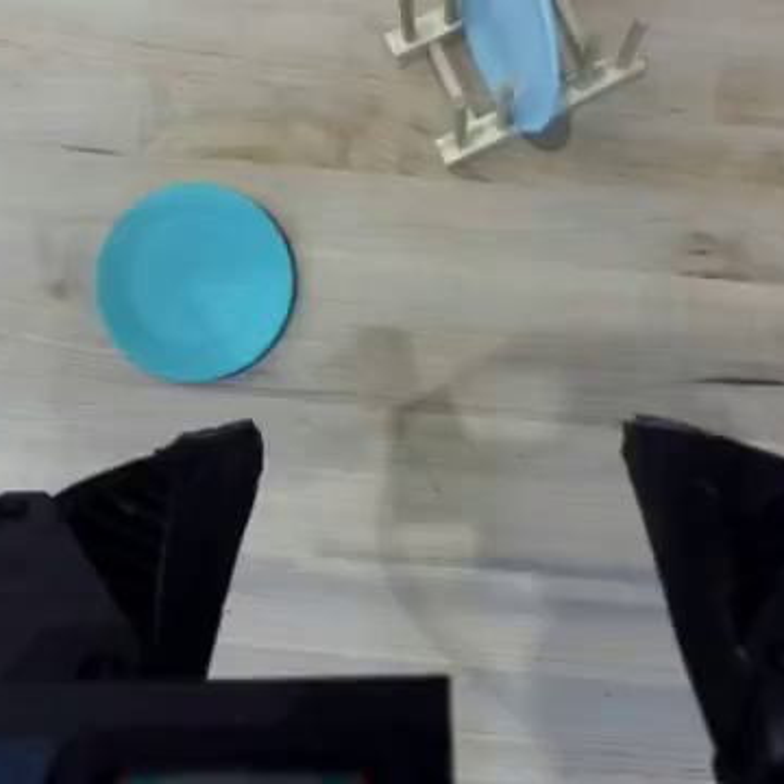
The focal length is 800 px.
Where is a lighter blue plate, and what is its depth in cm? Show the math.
Position in the image: (197, 271)
Endpoints: (96, 283), (295, 283)
Size in the image = 295 - 96 = 199 px
True size: about 11.6 cm
Distance from the camera = focal length * true size / size in the image = 800 * 11.6 / 199 = 46.6 cm
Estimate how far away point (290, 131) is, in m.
0.467
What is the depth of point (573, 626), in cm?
46.1
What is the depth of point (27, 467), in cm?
46.7
